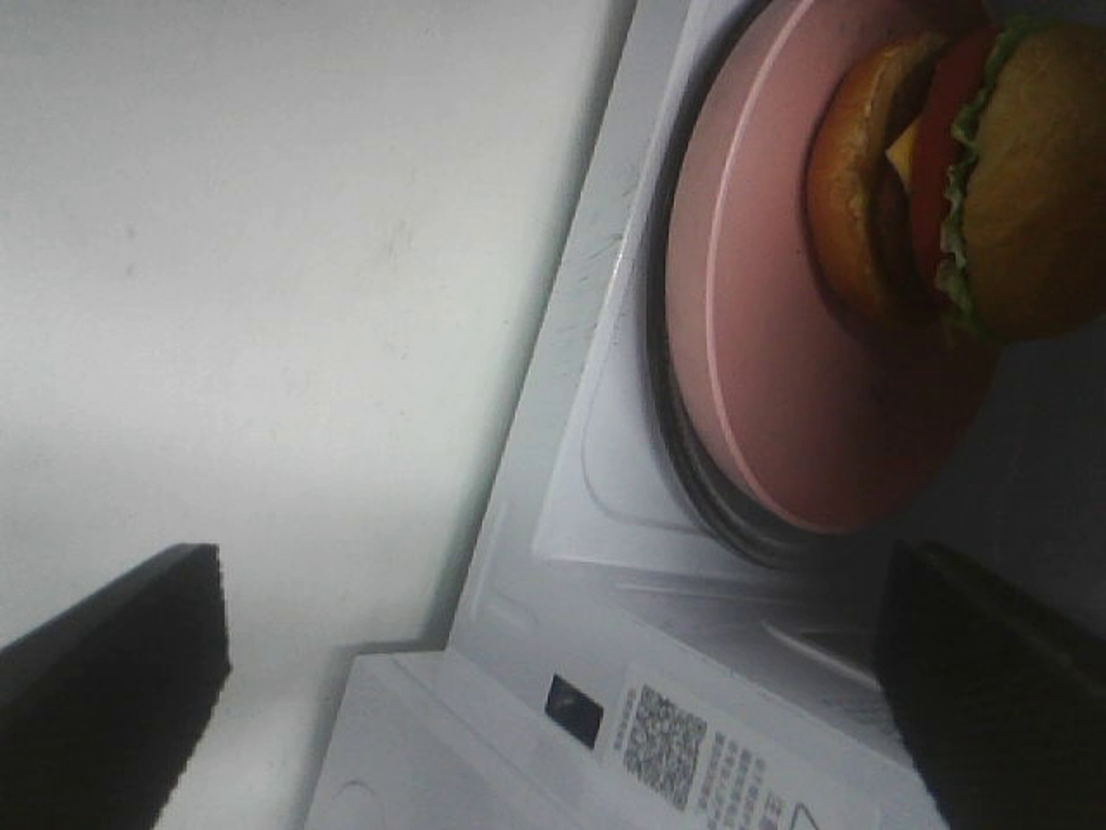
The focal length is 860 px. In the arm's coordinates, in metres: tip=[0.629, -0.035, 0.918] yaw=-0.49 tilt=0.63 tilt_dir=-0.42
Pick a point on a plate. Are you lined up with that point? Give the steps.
Plate: pixel (795, 346)
Spot straight below the gripper: (194, 340)
Offset right in the picture: about 0.202 m
Offset up in the picture: about -0.022 m
Picture right, in the arm's axes = (cos(yaw), sin(yaw)) = (cos(-0.49), sin(-0.49)) = (0.882, -0.471)
Picture up, in the arm's axes = (-sin(yaw), cos(yaw)) = (0.471, 0.882)
Move = offset right * picture right + offset up * picture up = 0.202 * (0.882, -0.471) + (-0.022) * (0.471, 0.882) = (0.168, -0.115) m
New position = tip + move = (0.629, -0.035) + (0.168, -0.115) = (0.797, -0.150) m
Distance to move = sqrt(0.168^2 + (-0.115)^2) = 0.204 m
Lined up (within 0.02 m)? 0.204 >= 0.02, so no
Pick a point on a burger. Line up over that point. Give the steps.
Burger: pixel (968, 173)
Spot straight below the gripper: (194, 340)
Offset right in the picture: about 0.204 m
Offset up in the picture: about 0.045 m
Picture right, in the arm's axes = (cos(yaw), sin(yaw)) = (cos(-0.49), sin(-0.49)) = (0.882, -0.471)
Picture up, in the arm's axes = (-sin(yaw), cos(yaw)) = (0.471, 0.882)
Move = offset right * picture right + offset up * picture up = 0.204 * (0.882, -0.471) + 0.045 * (0.471, 0.882) = (0.201, -0.056) m
New position = tip + move = (0.629, -0.035) + (0.201, -0.056) = (0.830, -0.091) m
Distance to move = sqrt(0.201^2 + (-0.056)^2) = 0.209 m
Lined up already (within 0.02 m)? 0.209 >= 0.02, so no
